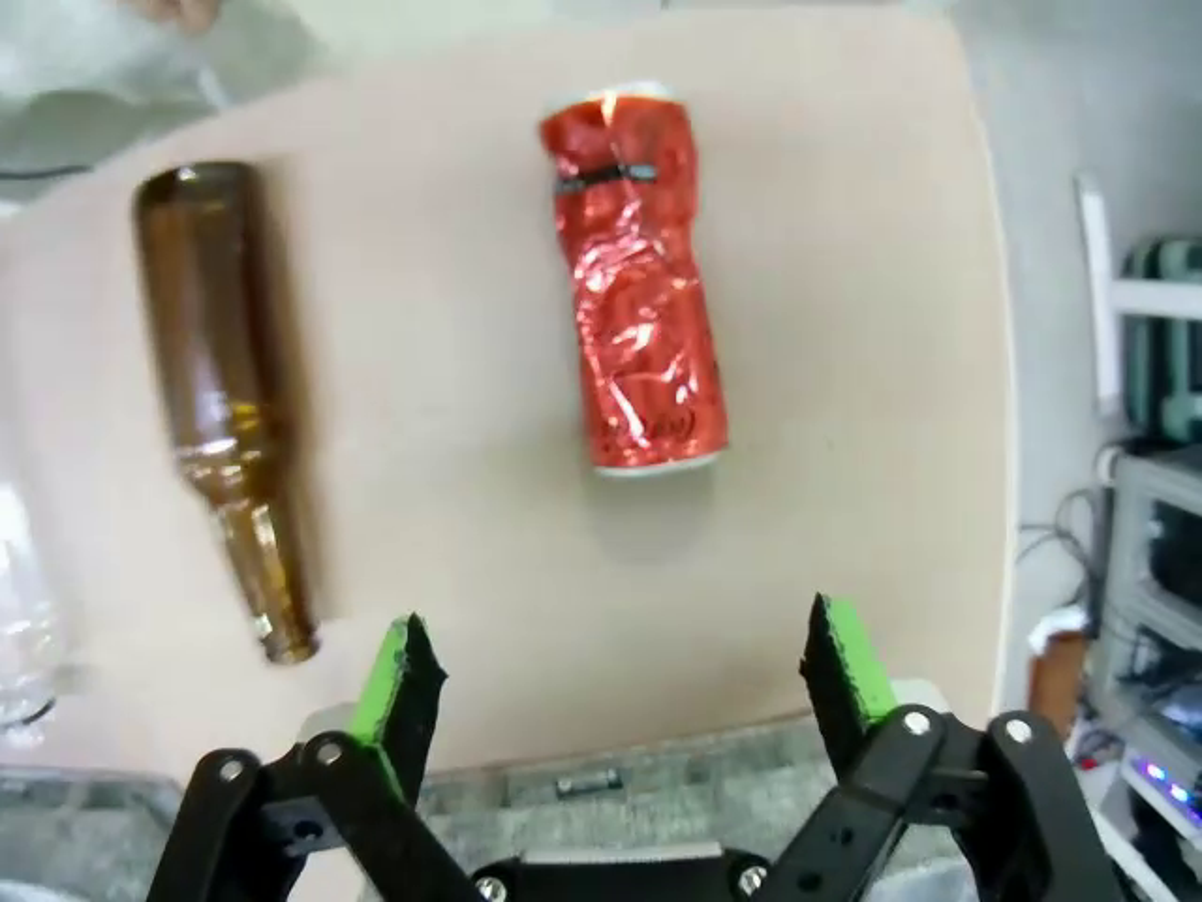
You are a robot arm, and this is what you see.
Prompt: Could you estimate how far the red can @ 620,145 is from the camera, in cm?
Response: about 19.9 cm

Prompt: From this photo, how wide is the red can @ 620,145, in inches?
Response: about 1.6 in

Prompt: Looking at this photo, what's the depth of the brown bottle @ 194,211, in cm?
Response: about 20.1 cm

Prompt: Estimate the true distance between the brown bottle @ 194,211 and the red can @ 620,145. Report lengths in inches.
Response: about 6.0 in

